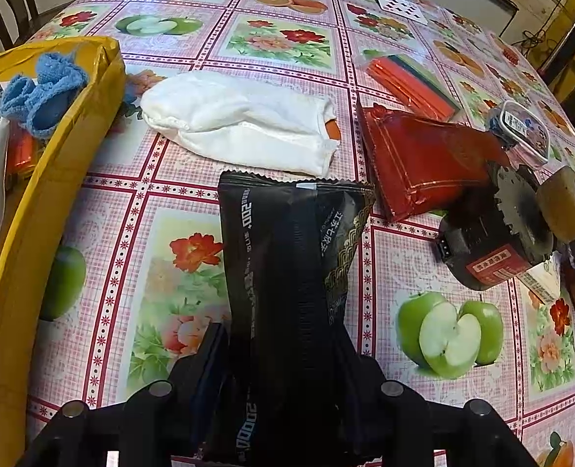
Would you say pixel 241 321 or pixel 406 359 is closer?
pixel 241 321

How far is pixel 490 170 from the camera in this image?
0.130 m

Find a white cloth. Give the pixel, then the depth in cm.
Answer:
[240,122], 16.2 cm

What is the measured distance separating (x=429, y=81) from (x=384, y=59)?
4.4 centimetres

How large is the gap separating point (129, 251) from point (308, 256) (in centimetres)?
8.8

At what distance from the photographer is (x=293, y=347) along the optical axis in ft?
0.296

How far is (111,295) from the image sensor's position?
0.397ft

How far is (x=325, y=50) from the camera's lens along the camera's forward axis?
24.4 cm

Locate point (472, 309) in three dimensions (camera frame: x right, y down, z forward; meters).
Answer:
(0.114, 0.045, 0.157)

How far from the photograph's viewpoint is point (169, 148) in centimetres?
16.4

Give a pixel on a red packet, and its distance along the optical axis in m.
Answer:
(423,161), 0.167 m

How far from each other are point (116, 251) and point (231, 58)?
0.176 m

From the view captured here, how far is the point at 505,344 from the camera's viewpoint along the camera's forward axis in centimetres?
15.1

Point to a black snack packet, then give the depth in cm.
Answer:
(290,285), 9.8 cm

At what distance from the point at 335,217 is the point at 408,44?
32.3 cm

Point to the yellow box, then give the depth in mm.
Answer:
[44,205], 98 mm

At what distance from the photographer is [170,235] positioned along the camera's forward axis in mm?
141

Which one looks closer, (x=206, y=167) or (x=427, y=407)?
(x=427, y=407)

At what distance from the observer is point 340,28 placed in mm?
277

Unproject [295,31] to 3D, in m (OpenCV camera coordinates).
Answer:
(0.010, -0.203, 0.255)

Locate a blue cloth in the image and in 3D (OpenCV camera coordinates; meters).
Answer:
[44, 87], at (-0.125, -0.080, 0.107)
